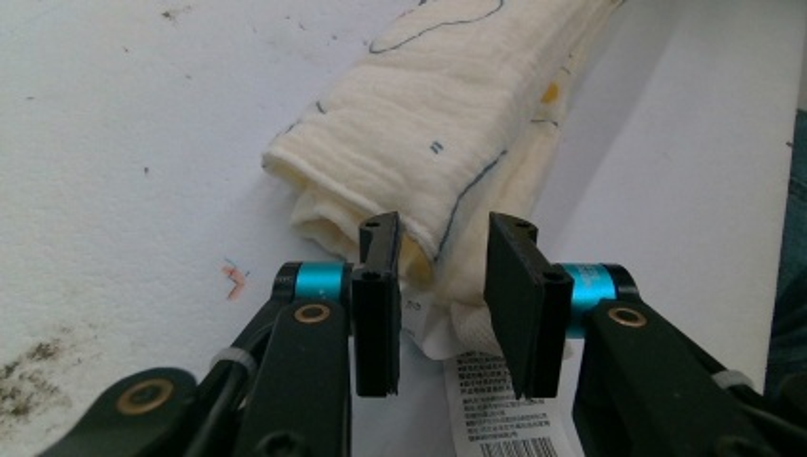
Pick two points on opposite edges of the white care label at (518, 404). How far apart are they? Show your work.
Real size: about 3.0 cm
Opposite edges: (450, 404), (556, 404)
Size in pixels = 556 - 450 = 106 px
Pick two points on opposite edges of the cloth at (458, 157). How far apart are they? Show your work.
Real size: about 7.9 cm
Opposite edges: (310, 108), (539, 185)
Size in pixels = sqrt((539 - 310)^2 + (185 - 108)^2) = 242 px
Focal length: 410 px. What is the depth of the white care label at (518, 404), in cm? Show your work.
Depth = focal length * real size / size in pixels = 410 * 3.0 / 106 = 11.6 cm
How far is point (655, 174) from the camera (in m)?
0.161
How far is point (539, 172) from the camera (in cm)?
14.3
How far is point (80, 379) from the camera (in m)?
0.106
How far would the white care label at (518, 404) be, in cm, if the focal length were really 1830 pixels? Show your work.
Depth = focal length * real size / size in pixels = 1830 * 3.0 / 106 = 51.8 cm
